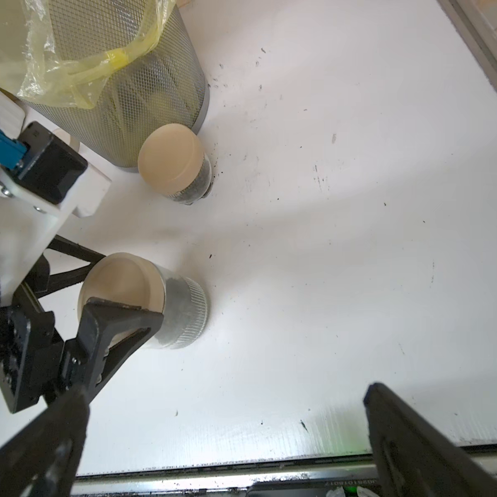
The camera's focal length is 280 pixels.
Prompt: Which way is the moldy tea leaves near 195,191 from the gripper, left or right?
Response: left

Prompt: how far till the fingertips are even with the moldy tea leaves near 195,191
(in inches) Number only.
Response: 11.4

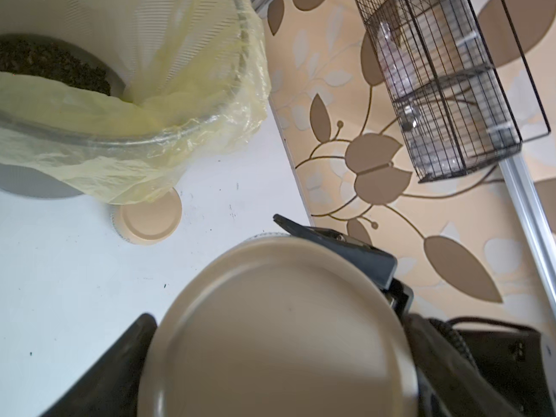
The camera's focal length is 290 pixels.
Prompt: Which way is the grey bin near 6,178 from the gripper, left or right?
Response: left

Prompt: how far till the fingertips are even with the grey bin near 6,178
(in inches) Number only.
Response: 9.4

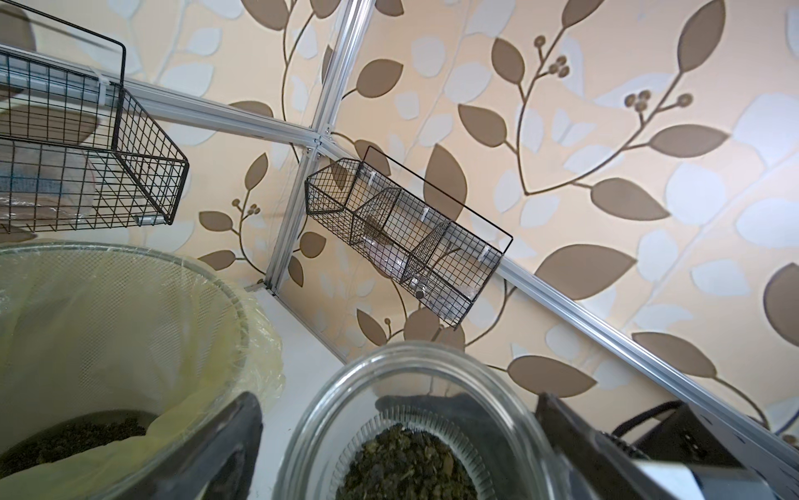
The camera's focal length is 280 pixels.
Prompt: Which way is the yellow liner near 130,259 from the gripper, left or right?
Response: left

Prompt: how far till the fingertips are even with the yellow liner near 130,259
(in inches) Number only.
Response: 8.9

